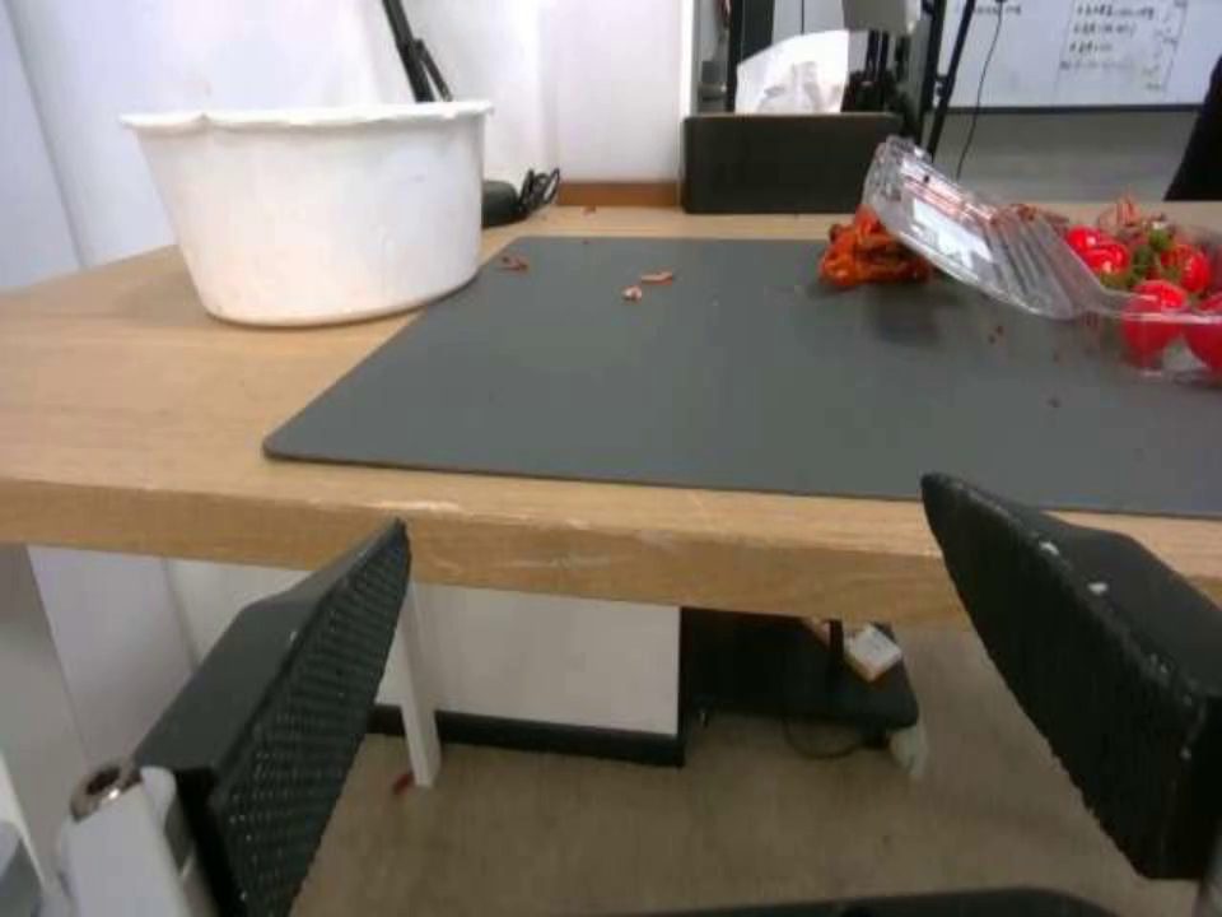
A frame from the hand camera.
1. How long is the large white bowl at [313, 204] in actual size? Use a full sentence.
At its longest, the large white bowl at [313, 204] measures roughly 19.5 cm.
